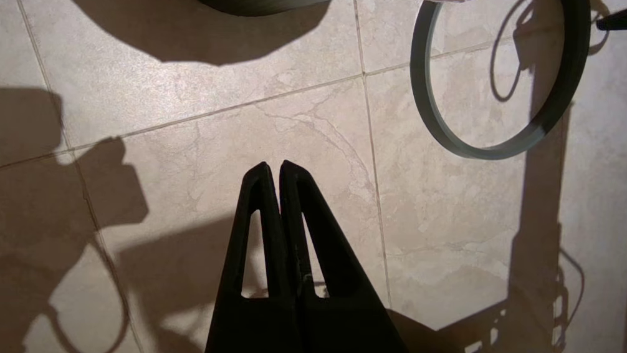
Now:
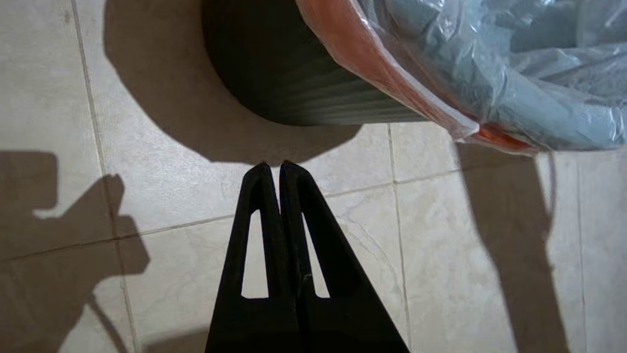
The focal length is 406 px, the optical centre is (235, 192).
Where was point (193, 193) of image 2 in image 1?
[146, 97]
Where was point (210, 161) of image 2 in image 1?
[161, 61]
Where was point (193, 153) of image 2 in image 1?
[141, 54]
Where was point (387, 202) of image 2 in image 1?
[356, 96]
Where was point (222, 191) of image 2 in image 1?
[177, 92]
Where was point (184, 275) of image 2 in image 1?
[146, 182]
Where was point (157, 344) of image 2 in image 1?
[128, 251]
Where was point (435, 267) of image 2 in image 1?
[408, 161]
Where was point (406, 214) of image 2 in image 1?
[377, 108]
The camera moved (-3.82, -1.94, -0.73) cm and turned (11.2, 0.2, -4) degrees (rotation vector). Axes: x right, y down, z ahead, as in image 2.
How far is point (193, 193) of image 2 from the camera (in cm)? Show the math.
Same point in image 1: (146, 97)
Lens distortion: small
With the camera's turn undone = (146, 97) rotated by (-11.2, -0.2, 4) degrees = (151, 172)
Parallax in x = 151 - 193 = -42 px
Pixels from centre = 151 - 235 = -84 px
Depth = (focal length * move right - pixels from centre * move ahead) / parallax = (406 * (-3.82) - (-84) * (-0.73)) / (-42) = (-1550.92 - 61.32) / (-42) = -1612.24 / (-42) = 38.4 cm
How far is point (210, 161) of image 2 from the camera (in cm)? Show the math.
Same point in image 1: (161, 61)
Lens distortion: small
With the camera's turn undone = (161, 61) rotated by (-11.2, -0.2, 4) degrees = (169, 140)
Parallax in x = 169 - 210 = -41 px
Pixels from centre = 169 - 235 = -66 px
Depth = (focal length * move right - pixels from centre * move ahead) / parallax = (406 * (-3.82) - (-66) * (-0.73)) / (-41) = (-1550.92 - 48.18) / (-41) = -1599.1 / (-41) = 39.0 cm
